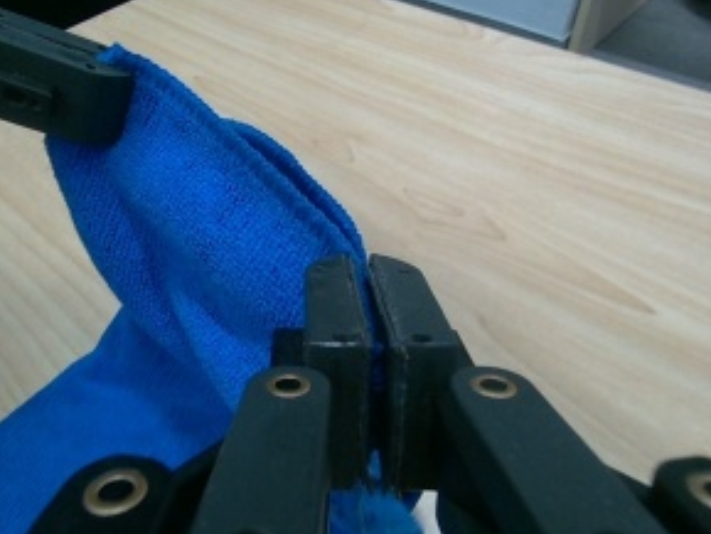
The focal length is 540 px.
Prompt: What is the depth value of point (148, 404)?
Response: 21.1 centimeters

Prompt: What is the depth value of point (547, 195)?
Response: 29.5 centimeters

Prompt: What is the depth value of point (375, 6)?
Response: 44.8 centimeters

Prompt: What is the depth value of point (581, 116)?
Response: 34.0 centimeters

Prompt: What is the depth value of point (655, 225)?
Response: 27.9 centimeters

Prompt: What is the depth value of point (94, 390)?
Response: 21.4 centimeters

